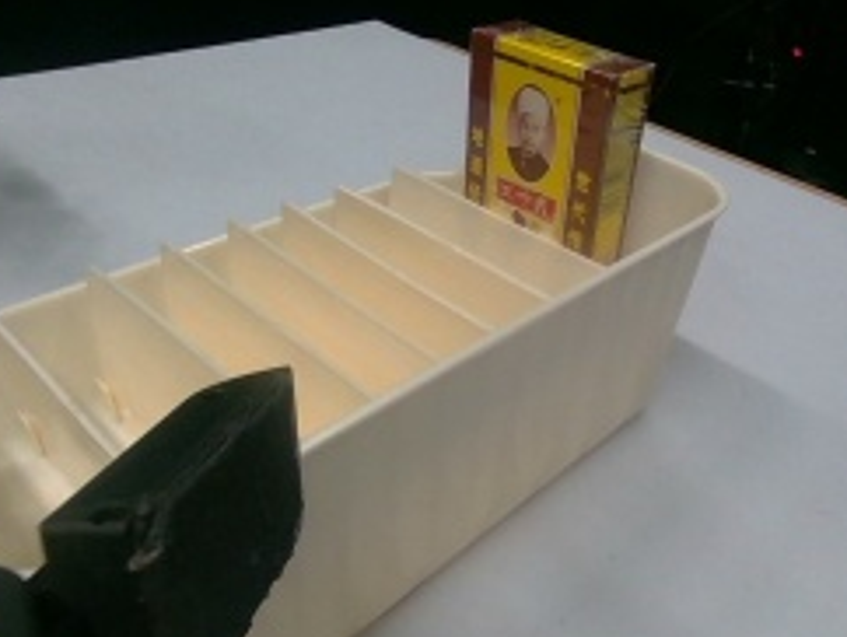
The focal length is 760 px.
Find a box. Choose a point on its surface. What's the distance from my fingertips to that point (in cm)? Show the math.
Where the fingertips would meet: pixel (580, 421), depth: about 11.2 cm
Box: pixel (561, 92), depth: about 24.8 cm
Forward = object depth - fingertip depth = 24.8 - 11.2 = 13.6 cm
Right of the fingertips: about 0.5 cm
Down from the fingertips: about -9.9 cm
Straight-line distance = sqrt(forward^2 + right^2 + down^2) = sqrt(13.6^2 + 0.5^2 + (-9.9)^2) = 16.8 cm
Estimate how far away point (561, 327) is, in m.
0.196
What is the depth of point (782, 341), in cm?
35.4
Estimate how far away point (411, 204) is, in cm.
31.2
